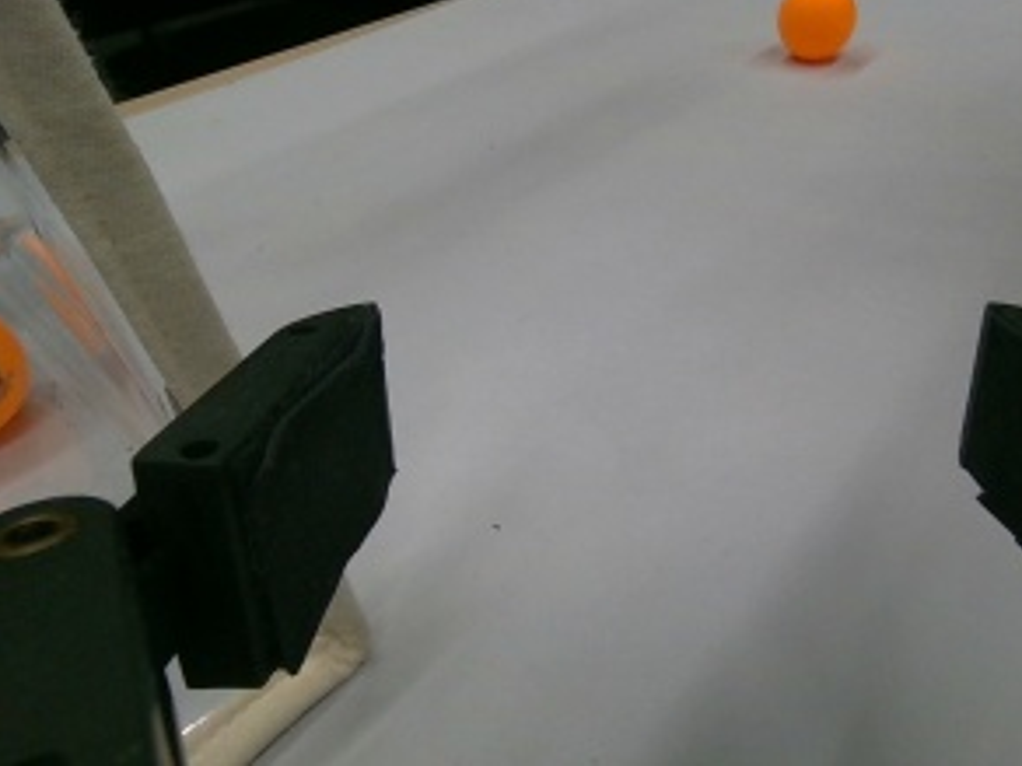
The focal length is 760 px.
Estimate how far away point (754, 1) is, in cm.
50.9
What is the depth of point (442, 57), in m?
0.443
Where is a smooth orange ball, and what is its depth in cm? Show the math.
Location: (820, 5)
Endpoints: (778, 19), (855, 19)
Size in pixels = 855 − 778 = 77 px
Physical size ≈ 3.9 cm
Depth = focal length × physical size ÷ size in pixels = 760 × 3.9 ÷ 77 = 38.5 cm
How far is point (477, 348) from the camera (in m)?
0.228
